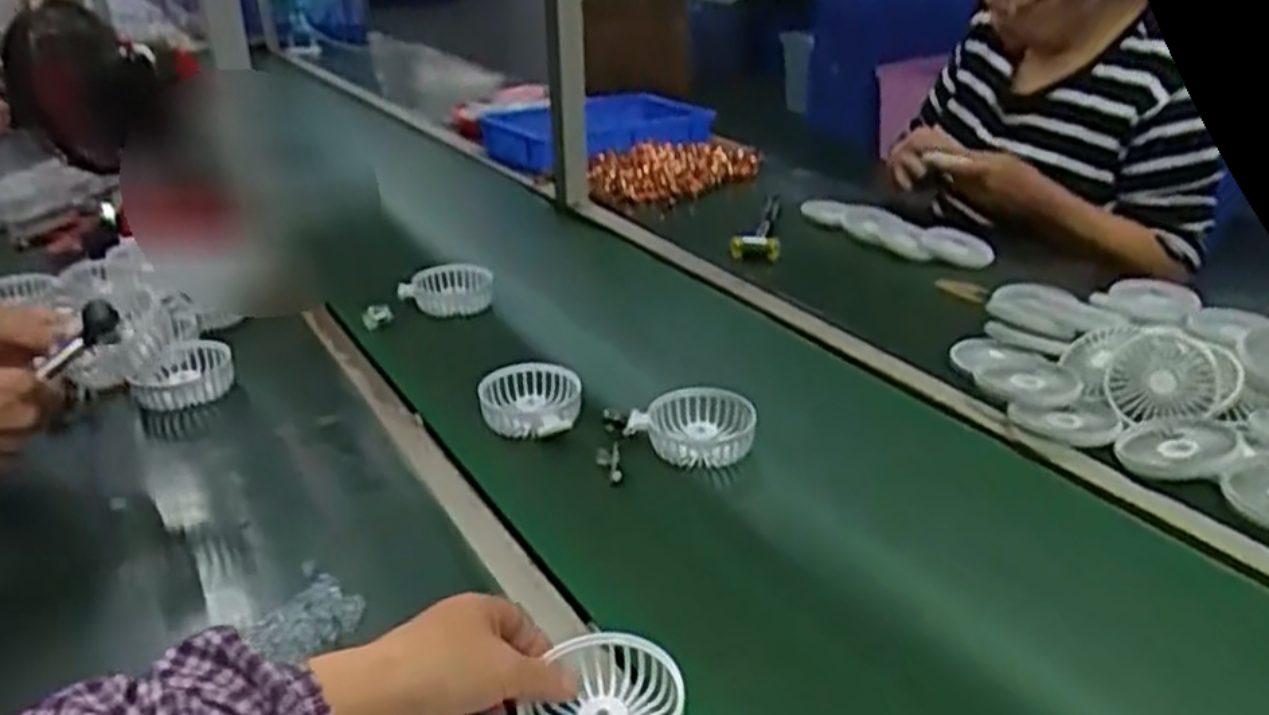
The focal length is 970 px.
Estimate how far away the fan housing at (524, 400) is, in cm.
87.8
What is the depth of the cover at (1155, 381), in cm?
82.7
